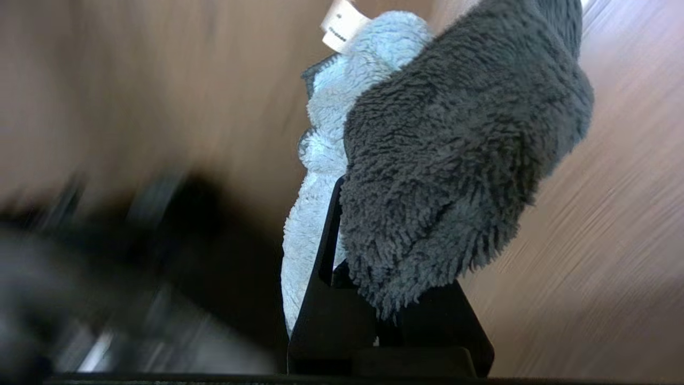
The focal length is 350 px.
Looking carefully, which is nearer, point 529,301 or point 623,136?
point 623,136

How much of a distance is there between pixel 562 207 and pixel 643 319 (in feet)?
0.711

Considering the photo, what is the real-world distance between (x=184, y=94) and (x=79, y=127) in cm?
21.5

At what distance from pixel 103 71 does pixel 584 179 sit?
24.94 inches

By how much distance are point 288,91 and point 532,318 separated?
1.557 ft

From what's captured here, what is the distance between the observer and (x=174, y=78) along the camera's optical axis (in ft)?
1.479

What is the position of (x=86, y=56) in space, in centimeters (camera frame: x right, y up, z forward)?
(-35.7, 19.2, 46.2)

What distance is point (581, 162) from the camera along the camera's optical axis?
14.72 inches

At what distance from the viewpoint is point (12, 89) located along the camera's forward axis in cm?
52.1

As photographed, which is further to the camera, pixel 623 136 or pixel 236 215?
pixel 236 215

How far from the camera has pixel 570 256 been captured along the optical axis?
438 millimetres

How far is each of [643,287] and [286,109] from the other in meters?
0.511

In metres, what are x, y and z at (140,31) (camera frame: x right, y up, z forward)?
(-0.261, 0.208, 0.428)

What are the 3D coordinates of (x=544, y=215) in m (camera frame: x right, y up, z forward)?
(0.244, -0.024, 0.418)

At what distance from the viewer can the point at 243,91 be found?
0.436m

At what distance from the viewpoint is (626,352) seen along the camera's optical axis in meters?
0.495

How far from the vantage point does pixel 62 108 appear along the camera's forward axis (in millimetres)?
519

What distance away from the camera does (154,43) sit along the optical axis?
43.1 centimetres

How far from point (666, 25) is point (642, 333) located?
40.4 centimetres

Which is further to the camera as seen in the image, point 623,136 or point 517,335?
point 517,335

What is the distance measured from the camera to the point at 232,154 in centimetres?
48.9
